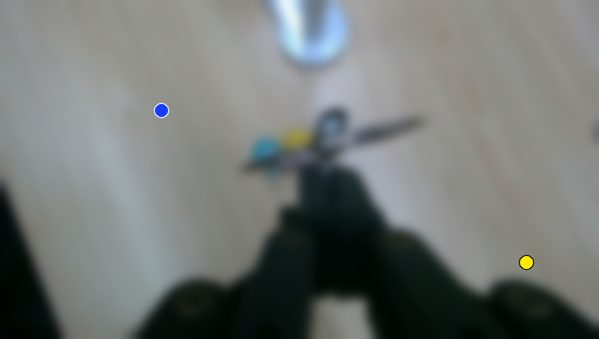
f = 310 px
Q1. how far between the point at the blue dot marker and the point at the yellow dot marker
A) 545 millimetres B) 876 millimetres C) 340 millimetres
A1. C) 340 millimetres

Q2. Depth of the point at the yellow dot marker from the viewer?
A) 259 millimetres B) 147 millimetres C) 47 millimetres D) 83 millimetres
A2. A) 259 millimetres

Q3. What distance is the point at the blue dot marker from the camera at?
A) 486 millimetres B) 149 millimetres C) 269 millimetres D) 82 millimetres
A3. C) 269 millimetres

